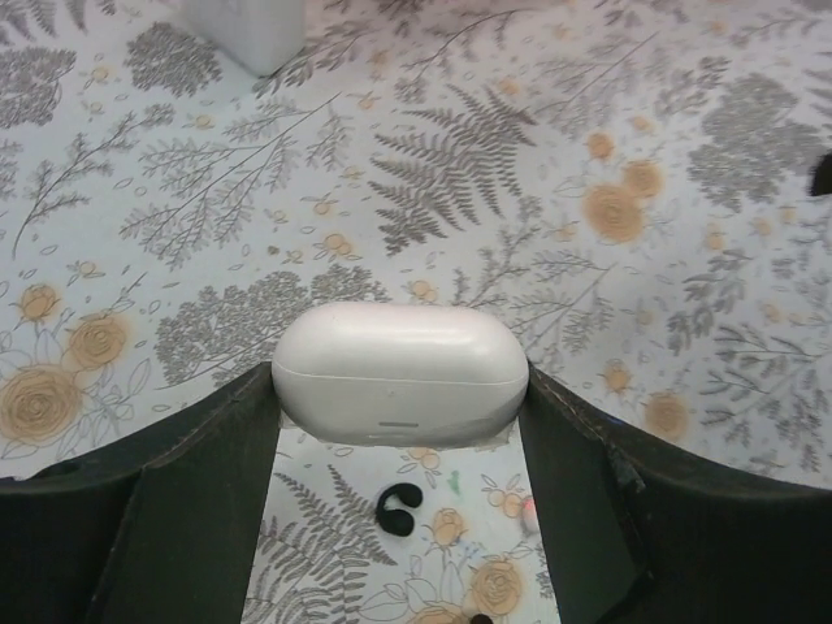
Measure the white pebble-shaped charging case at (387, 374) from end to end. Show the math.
True size ≈ 6.5 cm
Edges: (272, 371), (528, 378)
Apparent size = sqrt((528 - 272)^2 + (378 - 371)^2) = 256 px
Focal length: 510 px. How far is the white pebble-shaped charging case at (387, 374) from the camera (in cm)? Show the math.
Depth = focal length * true size / apparent size = 510 * 6.5 / 256 = 12.9 cm
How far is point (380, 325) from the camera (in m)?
0.127
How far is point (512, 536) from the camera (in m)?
0.276
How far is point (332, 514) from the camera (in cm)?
26.4
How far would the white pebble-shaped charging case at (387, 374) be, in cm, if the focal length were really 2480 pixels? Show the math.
Depth = focal length * true size / apparent size = 2480 * 6.5 / 256 = 63.0 cm
